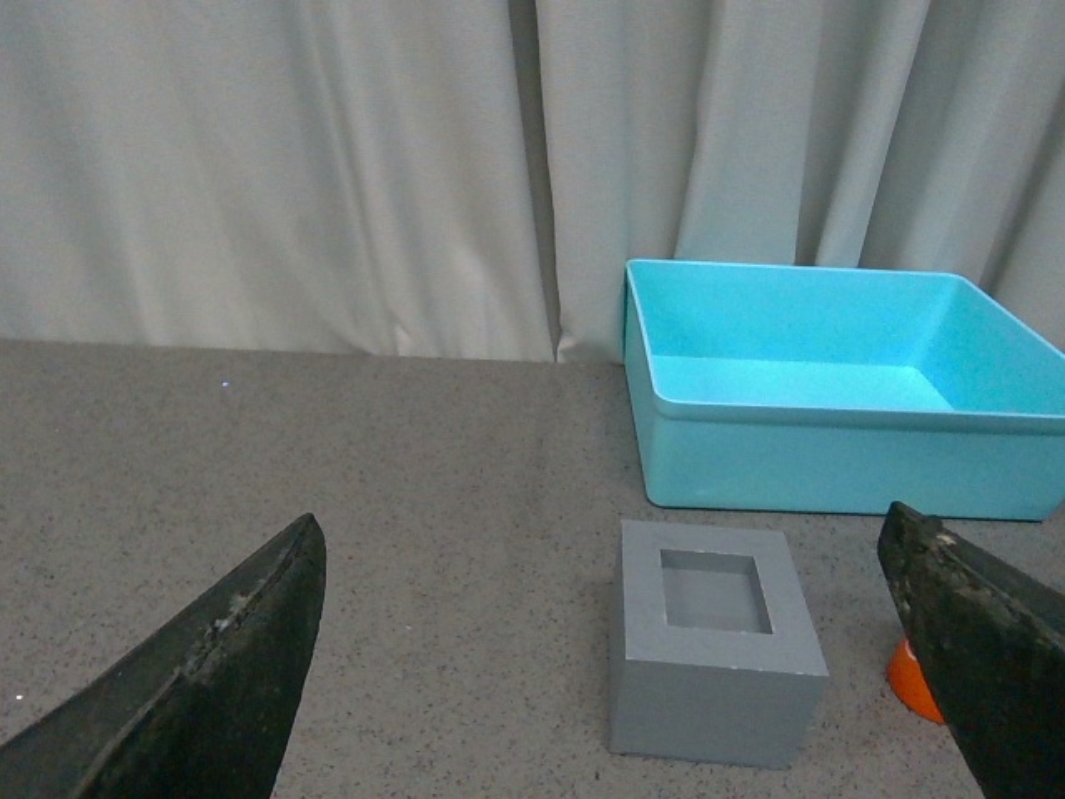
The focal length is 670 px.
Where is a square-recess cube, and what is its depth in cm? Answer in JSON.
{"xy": [716, 663], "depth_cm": 29.4}
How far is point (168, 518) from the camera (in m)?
0.47
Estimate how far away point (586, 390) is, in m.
0.63
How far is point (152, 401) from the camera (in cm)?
59.3
